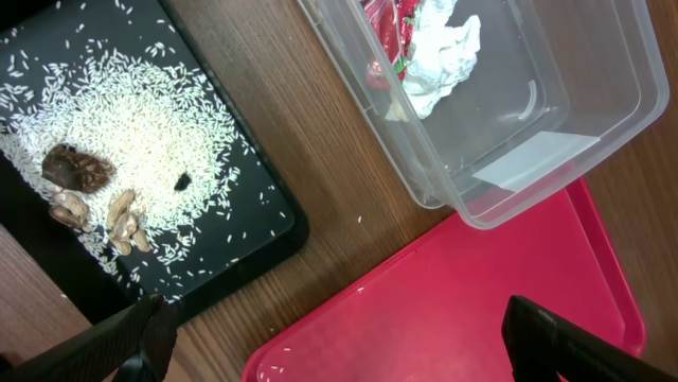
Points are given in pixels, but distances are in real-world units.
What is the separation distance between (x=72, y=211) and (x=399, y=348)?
13.09 inches

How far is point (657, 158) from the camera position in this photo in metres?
0.392

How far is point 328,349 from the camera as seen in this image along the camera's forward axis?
35.0 centimetres

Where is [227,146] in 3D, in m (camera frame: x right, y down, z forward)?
(-0.097, -0.039, 0.296)

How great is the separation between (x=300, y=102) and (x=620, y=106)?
26.3cm

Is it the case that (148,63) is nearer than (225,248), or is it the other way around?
(148,63)

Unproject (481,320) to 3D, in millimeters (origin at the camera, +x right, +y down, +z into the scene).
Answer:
(157, 143, 380)

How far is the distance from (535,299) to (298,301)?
27.0 cm

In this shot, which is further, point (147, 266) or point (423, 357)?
point (423, 357)

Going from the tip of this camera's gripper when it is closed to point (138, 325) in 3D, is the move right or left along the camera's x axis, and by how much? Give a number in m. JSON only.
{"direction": "left", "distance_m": 0.046}

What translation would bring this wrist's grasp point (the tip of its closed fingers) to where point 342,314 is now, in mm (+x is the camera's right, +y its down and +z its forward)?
(4, 89, 251)

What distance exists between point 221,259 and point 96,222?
107 millimetres

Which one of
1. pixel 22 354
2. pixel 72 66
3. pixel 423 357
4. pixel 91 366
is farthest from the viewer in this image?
pixel 423 357

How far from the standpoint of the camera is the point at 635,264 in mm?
411

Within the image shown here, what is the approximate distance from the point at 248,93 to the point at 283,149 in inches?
2.18

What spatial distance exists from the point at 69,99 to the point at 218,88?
0.115 m

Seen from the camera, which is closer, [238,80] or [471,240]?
[238,80]

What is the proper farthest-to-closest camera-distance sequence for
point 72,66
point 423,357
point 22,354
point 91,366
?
1. point 423,357
2. point 22,354
3. point 72,66
4. point 91,366

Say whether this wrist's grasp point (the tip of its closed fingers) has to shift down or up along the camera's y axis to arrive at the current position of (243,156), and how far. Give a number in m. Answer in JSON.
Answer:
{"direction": "up", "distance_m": 0.065}

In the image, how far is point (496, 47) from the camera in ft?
1.072

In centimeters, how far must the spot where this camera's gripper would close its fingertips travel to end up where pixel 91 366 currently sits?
5.6

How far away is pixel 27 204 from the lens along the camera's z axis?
10.81 inches

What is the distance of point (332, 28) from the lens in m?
0.291

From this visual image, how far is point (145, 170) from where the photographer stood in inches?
11.29

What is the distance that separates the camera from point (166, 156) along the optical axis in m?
0.288

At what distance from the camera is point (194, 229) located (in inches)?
11.93

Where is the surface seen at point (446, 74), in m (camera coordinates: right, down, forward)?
(0.094, -0.103, 0.303)
